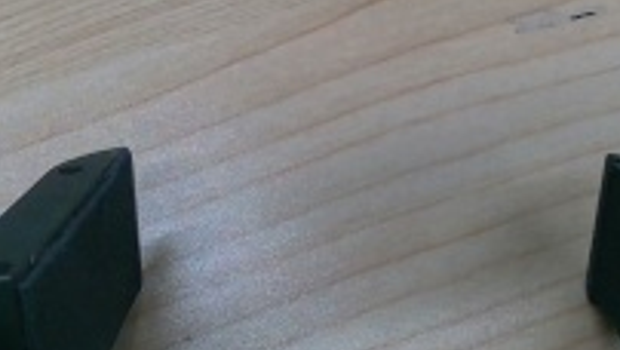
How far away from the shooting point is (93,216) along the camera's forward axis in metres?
0.079

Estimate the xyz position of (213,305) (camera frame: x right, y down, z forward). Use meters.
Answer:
(-0.016, 0.021, 0.110)

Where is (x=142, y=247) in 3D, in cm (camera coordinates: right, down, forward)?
(-2.9, 1.2, 11.4)

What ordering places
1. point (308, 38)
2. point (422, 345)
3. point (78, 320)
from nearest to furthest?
point (78, 320)
point (422, 345)
point (308, 38)

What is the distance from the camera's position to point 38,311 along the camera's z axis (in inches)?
2.58

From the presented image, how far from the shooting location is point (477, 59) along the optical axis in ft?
0.426

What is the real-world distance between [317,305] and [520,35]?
68mm

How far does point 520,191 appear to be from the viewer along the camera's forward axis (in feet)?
0.390

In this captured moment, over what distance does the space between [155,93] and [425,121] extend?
0.051 meters

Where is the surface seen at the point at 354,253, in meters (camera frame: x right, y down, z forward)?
(0.007, 0.013, 0.114)

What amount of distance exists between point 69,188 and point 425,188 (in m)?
0.062

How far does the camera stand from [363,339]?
0.354ft

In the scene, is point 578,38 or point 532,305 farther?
point 578,38

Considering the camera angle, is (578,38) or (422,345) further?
(578,38)

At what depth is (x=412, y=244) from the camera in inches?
4.51

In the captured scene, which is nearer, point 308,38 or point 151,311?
point 151,311

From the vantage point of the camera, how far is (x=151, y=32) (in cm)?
13.1

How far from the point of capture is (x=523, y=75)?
0.423 feet

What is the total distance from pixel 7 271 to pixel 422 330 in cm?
6.6

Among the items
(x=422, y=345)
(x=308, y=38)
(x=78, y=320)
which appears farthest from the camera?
(x=308, y=38)

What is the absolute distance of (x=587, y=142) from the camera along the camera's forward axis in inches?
4.83

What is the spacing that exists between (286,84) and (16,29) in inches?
2.19

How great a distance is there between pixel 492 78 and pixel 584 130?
19mm
